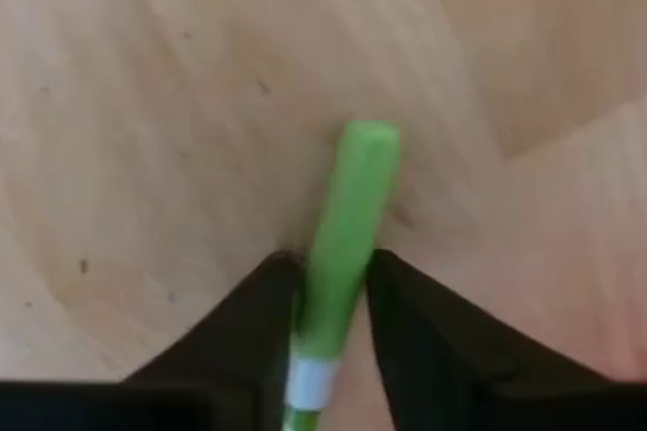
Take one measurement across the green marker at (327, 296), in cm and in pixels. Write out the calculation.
Actual size ≈ 1.0 cm
Endpoints: (302, 290), (356, 304)
Apparent size = √((356 - 302)² + (304 - 290)²) = 56 px
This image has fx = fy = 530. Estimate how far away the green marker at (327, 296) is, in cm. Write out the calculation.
Depth = focal length × actual size / apparent size = 530 × 1.0 / 56 = 9.5 cm
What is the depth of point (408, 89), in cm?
9.0
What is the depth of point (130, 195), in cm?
9.3
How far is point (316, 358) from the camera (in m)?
0.098
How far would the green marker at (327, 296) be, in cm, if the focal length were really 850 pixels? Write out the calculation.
Depth = focal length × actual size / apparent size = 850 × 1.0 / 56 = 15.2 cm
